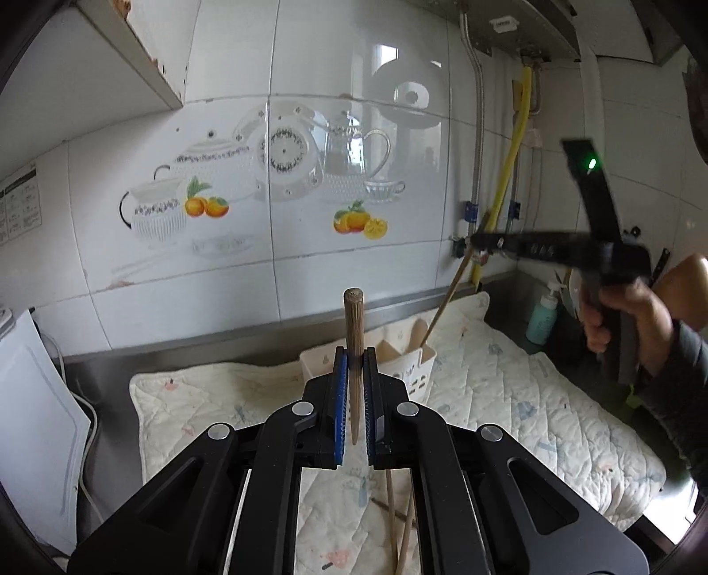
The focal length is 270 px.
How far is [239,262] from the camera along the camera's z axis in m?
0.382

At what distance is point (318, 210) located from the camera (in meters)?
0.406

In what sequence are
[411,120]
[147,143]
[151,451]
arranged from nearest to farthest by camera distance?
[147,143] → [151,451] → [411,120]

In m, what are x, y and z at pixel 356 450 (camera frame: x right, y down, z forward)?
(-0.001, 0.235, 0.339)

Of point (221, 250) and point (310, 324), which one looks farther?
point (310, 324)

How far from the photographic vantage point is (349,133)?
0.373m

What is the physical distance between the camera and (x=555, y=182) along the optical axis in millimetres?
527

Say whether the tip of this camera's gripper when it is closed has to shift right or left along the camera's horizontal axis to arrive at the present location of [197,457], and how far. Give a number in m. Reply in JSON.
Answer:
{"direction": "left", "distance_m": 0.043}

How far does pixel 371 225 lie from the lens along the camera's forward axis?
455mm

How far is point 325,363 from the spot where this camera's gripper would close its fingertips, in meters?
0.232

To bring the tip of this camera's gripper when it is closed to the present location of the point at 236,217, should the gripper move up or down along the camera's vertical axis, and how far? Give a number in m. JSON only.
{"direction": "up", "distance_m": 0.133}

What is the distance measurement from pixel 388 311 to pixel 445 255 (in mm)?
176

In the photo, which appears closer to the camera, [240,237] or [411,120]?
[240,237]

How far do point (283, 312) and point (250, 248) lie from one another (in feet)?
0.412

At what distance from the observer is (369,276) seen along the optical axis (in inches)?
19.47

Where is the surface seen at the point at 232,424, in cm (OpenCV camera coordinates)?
(-19.7, 21.9, 36.0)

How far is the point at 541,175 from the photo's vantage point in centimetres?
55.9

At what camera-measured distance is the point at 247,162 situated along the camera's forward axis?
1.082 feet

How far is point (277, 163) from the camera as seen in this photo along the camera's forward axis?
34.9 cm

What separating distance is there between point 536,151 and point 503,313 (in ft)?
1.534

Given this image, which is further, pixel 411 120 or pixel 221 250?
pixel 411 120

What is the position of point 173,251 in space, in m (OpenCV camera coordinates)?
(-0.267, -0.050, 0.329)

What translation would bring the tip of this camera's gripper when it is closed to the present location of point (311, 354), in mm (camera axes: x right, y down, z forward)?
(-58, 52, 206)

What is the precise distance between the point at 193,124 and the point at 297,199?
0.642 feet

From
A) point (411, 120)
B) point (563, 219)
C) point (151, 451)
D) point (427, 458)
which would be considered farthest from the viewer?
point (563, 219)

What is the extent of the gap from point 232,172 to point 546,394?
65.8cm

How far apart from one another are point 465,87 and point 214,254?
561 millimetres
